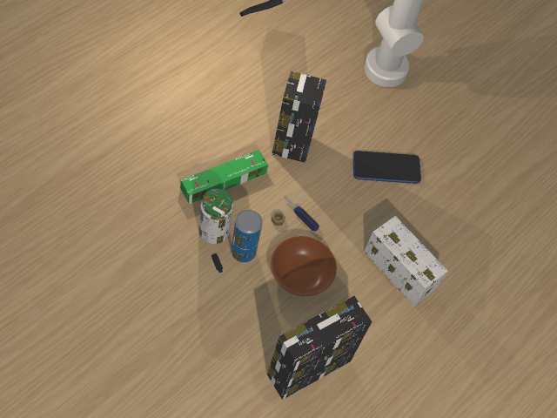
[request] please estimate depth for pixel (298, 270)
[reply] Around 1.82 meters.
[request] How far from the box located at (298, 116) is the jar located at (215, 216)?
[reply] Around 0.28 meters.
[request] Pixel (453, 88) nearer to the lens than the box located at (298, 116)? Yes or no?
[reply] No
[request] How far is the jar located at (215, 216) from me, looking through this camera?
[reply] Looks like 1.73 meters.
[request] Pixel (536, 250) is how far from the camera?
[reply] Pixel (536, 250) sits about 1.92 meters away.
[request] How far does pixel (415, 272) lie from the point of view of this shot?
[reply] It's roughly 1.75 meters from the lens.
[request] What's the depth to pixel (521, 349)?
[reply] 1.80 meters.
